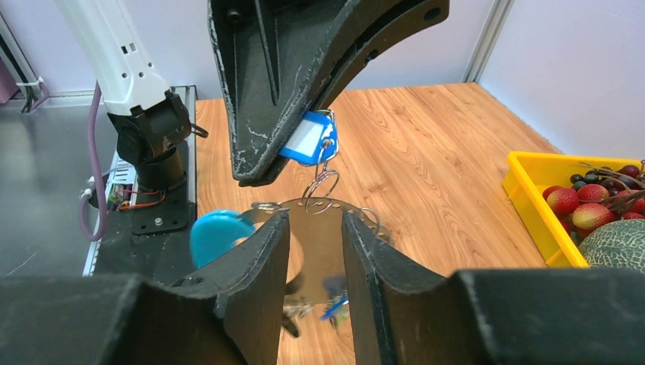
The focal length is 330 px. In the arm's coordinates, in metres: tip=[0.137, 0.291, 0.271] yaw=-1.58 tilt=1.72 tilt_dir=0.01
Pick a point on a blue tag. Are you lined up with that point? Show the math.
Blue tag: at (308, 141)
Going straight down, the gripper lands: below the image
Offset right in the image: about -0.001 m
Offset up in the image: about 0.013 m
Image right, in the arm's axes = (cos(yaw), sin(yaw)) = (cos(-1.58), sin(-1.58)) = (-0.009, -1.000)
Image up, in the arm's axes = (-sin(yaw), cos(yaw)) = (1.000, -0.009)
Move = offset right * image right + offset up * image up = -0.001 * (-0.009, -1.000) + 0.013 * (1.000, -0.009) = (0.013, 0.001) m
New position = tip + move = (0.137, 0.291) + (0.013, 0.001) = (0.150, 0.292) m
Length of the move = sqrt(0.013^2 + 0.001^2) = 0.013 m
Lined up (within 0.02 m)? 0.013 < 0.02, so yes
